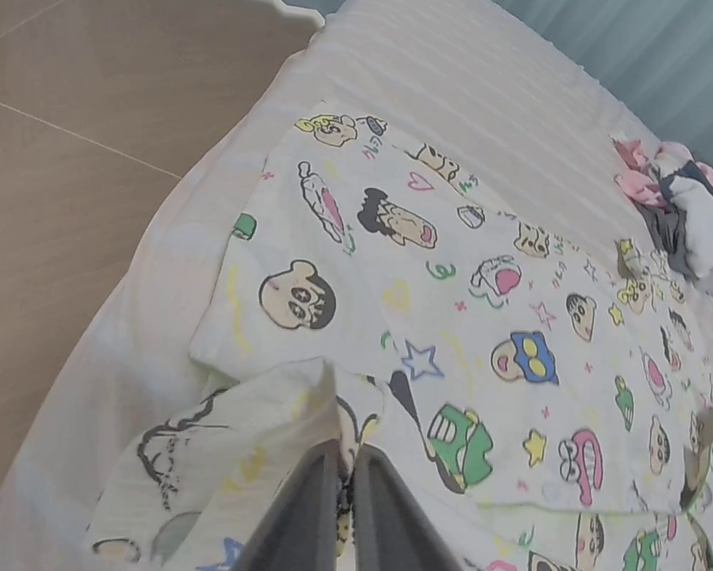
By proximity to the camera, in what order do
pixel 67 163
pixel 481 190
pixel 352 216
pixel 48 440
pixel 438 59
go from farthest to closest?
pixel 67 163 → pixel 438 59 → pixel 481 190 → pixel 352 216 → pixel 48 440

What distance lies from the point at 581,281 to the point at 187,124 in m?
0.832

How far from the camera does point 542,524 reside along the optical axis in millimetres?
186

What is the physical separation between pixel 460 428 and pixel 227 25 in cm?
134.4

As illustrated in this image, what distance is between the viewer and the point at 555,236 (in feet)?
1.107

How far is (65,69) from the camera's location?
687mm

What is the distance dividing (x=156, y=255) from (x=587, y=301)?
1.133 feet

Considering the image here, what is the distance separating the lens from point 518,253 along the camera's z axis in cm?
30.3

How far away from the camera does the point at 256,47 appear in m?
1.027

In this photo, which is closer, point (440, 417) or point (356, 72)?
point (440, 417)

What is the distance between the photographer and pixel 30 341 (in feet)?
1.486

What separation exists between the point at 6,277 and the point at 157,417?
580 mm

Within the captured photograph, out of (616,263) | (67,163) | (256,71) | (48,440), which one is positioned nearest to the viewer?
(48,440)

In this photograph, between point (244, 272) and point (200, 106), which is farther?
point (200, 106)

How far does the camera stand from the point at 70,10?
78.1cm

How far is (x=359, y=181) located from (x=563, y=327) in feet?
0.647

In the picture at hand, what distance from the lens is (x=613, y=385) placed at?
0.273m

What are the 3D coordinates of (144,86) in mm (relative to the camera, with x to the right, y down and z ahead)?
(-522, -481, 765)

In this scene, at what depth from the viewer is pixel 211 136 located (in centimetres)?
78.2

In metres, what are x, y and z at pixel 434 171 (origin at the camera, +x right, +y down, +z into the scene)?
(0.067, -0.096, 0.307)

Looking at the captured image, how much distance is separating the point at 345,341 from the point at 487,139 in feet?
1.079

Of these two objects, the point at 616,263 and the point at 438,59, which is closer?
the point at 616,263

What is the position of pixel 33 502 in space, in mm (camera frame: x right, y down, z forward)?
(-134, 95, 114)
